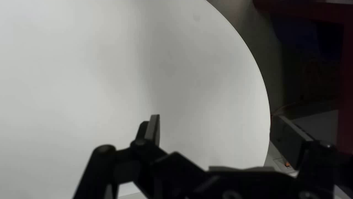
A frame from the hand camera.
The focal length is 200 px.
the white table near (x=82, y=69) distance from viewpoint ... 45.8 cm.
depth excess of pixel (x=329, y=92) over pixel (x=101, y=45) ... 88.6 cm.
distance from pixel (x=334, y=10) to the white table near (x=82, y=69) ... 73.9 cm.
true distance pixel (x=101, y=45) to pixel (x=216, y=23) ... 25.4 cm.
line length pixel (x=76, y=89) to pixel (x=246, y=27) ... 101.0 cm.
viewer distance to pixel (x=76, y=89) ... 47.5 cm.
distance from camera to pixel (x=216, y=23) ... 43.8 cm.
